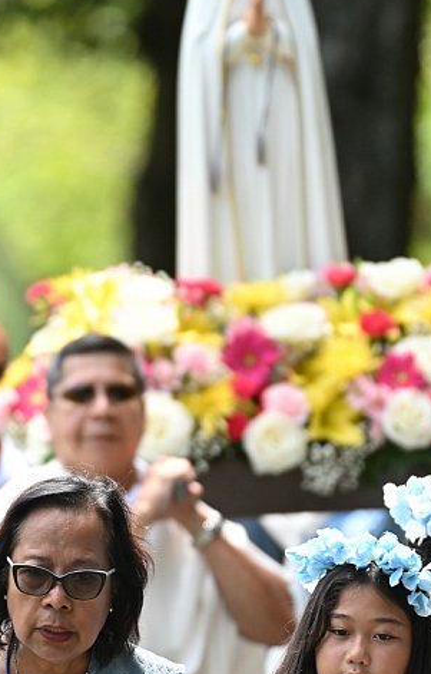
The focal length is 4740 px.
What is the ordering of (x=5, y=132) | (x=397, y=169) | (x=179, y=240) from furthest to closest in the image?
(x=5, y=132) → (x=397, y=169) → (x=179, y=240)

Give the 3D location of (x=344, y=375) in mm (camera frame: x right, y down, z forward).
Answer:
(407, 120, 14965)

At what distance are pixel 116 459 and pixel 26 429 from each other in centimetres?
114

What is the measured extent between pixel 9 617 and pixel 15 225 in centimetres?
4272

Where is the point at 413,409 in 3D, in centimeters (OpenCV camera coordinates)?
(62, 23, 1480)

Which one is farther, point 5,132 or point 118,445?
point 5,132

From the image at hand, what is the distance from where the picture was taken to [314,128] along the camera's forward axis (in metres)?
16.2

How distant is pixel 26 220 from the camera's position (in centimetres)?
5192

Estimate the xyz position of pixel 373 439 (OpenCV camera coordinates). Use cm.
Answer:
(50, 32, 1501)

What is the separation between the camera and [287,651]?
978 centimetres

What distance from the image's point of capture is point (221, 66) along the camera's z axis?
15782 millimetres

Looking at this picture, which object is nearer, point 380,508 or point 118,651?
point 118,651

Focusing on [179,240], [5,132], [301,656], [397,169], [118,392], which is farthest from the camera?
[5,132]

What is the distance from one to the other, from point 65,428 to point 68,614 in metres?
4.18

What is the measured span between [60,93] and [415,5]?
2948 cm

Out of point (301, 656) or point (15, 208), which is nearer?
point (301, 656)

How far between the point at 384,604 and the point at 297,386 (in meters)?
5.42

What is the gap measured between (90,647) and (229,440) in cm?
521

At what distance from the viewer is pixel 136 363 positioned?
13929 millimetres

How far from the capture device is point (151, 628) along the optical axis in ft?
46.4

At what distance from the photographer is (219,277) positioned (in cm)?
1592

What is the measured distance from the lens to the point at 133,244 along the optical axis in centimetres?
2873

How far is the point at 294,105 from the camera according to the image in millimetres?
16081
